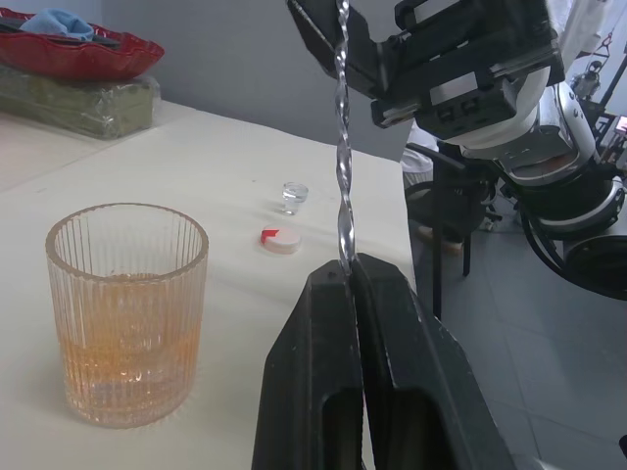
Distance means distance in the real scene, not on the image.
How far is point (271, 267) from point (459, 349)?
285 millimetres

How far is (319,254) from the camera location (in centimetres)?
37.9

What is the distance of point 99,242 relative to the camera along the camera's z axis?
196mm

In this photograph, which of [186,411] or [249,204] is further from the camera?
[249,204]

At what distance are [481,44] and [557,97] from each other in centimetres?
12.0

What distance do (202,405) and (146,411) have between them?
3.3cm

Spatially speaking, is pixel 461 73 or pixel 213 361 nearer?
pixel 461 73

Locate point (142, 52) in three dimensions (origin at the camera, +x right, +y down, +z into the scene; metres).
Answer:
(-0.213, -0.226, 0.485)

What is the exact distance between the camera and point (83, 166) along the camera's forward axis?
436mm

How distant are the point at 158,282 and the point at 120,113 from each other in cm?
41.4

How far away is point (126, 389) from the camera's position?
0.597 ft

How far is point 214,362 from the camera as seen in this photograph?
242 mm

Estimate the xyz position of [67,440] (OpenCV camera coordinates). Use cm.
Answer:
(-12.0, 10.2, 18.8)

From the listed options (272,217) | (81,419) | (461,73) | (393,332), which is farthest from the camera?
(272,217)

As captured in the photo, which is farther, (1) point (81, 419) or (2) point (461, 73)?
(1) point (81, 419)

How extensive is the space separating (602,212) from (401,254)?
0.185 meters

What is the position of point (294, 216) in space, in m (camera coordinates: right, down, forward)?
(-0.019, -0.017, 0.435)

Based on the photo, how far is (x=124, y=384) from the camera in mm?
180

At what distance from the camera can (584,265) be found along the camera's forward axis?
0.293 meters

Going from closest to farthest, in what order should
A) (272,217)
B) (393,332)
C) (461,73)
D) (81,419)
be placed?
(393,332) < (461,73) < (81,419) < (272,217)

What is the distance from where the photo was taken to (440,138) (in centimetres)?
17.3

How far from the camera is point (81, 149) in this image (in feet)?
1.540

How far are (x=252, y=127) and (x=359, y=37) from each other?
1.860ft
